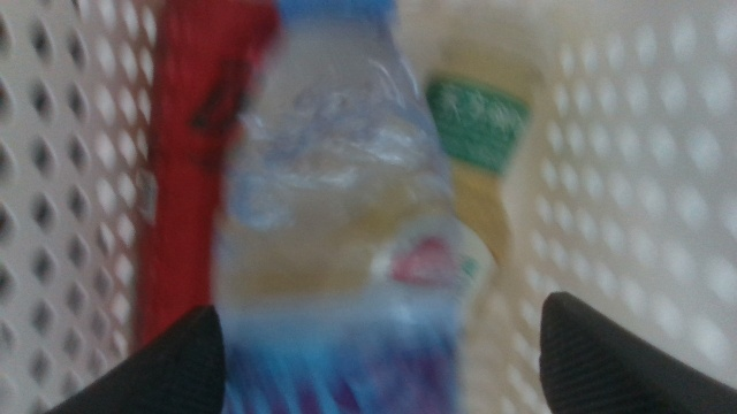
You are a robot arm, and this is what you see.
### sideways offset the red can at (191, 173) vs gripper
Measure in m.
Left: 0.077 metres

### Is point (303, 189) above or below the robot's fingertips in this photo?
Above

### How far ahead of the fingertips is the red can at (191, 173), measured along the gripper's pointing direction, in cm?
10.7 centimetres

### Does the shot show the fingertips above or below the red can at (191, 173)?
Below

